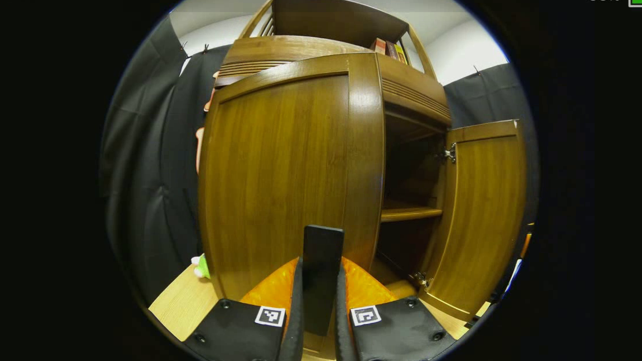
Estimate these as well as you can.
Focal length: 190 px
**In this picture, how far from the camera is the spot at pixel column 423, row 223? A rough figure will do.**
about 0.46 m

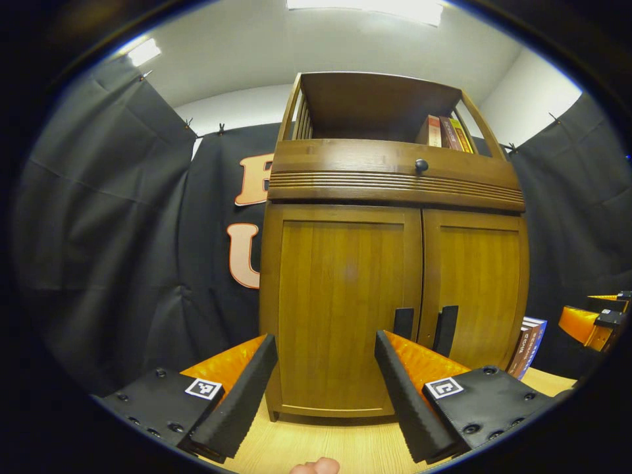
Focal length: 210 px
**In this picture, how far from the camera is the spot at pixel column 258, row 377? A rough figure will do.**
about 0.08 m

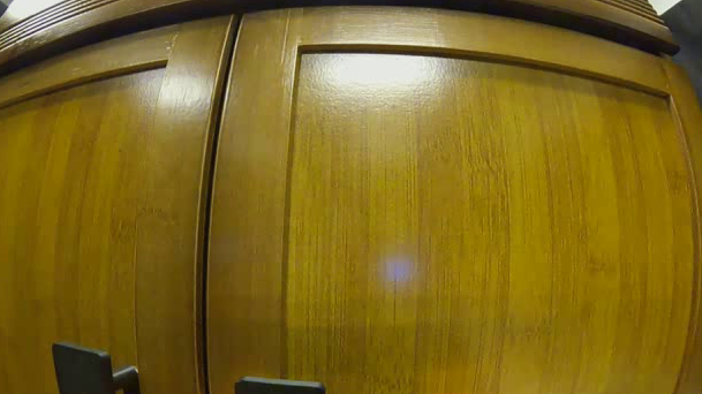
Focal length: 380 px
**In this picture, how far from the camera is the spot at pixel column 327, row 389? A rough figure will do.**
about 0.14 m

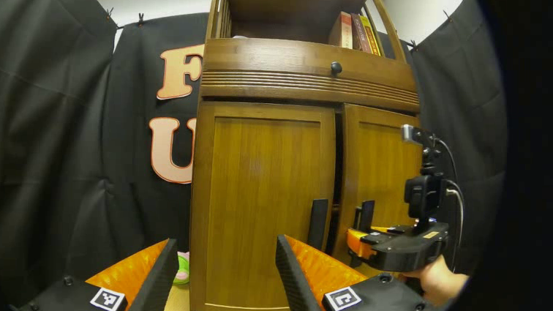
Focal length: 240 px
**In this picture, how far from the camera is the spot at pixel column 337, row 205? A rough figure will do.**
about 0.43 m

